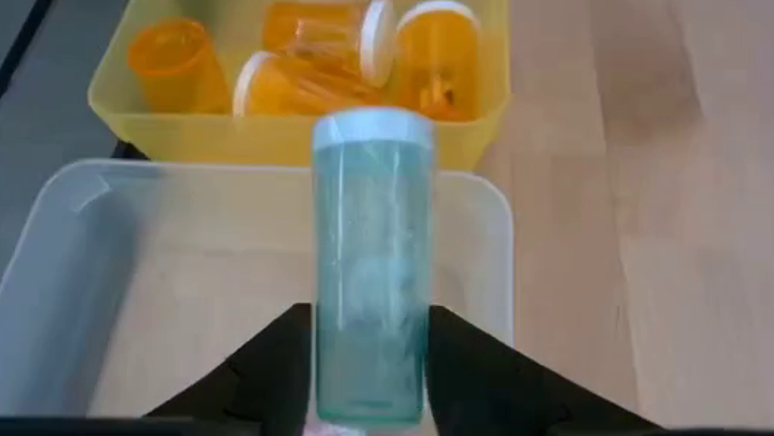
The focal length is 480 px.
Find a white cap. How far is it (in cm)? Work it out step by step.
Position in the image: (356, 124)
Edge pixels: (313, 128), (432, 128)
Span in the image = 432 - 313 = 119 px
Physical span: about 2.4 cm
Distance from the camera = focal length * physical span / span in the image = 480 * 2.4 / 119 = 9.7 cm
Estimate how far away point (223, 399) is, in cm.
6.3
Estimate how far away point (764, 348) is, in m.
0.194
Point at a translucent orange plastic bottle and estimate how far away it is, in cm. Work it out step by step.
Position in the image: (337, 34)
Edge pixels: (263, 42), (393, 42)
Span in the image = 393 - 263 = 130 px
Physical span: about 7.3 cm
Distance from the camera = focal length * physical span / span in the image = 480 * 7.3 / 130 = 27.0 cm
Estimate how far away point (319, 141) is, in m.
0.098
